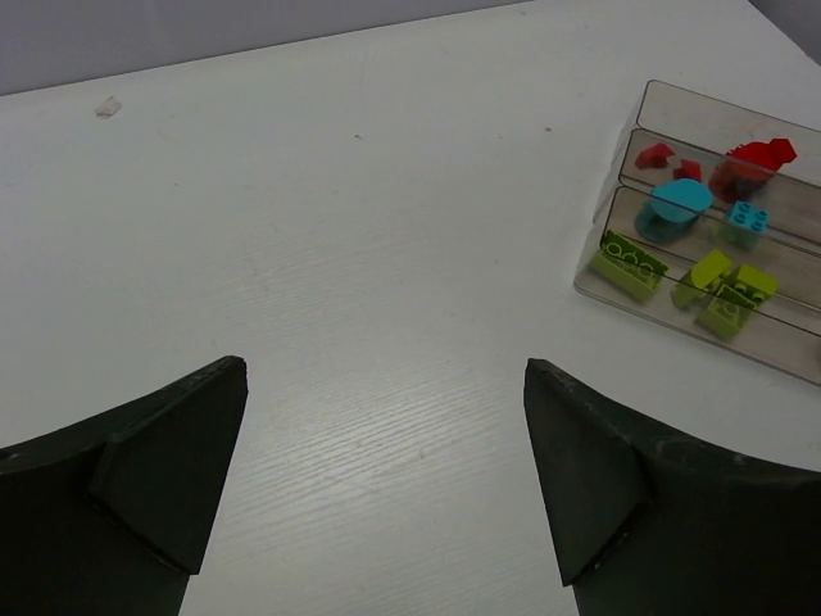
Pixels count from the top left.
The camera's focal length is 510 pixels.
the yellow-green lego at pixel (x=627, y=263) measured width = 2.2 inches
d(the red legos at pixel (x=760, y=154), the cyan legos at pixel (x=680, y=200)) = 4.6 inches
